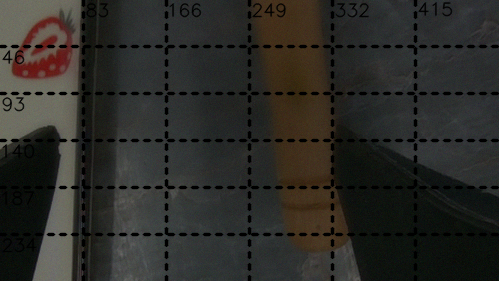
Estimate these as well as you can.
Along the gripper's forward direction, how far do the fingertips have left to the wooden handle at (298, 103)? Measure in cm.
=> 3.4 cm
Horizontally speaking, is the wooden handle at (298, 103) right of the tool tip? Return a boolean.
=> True
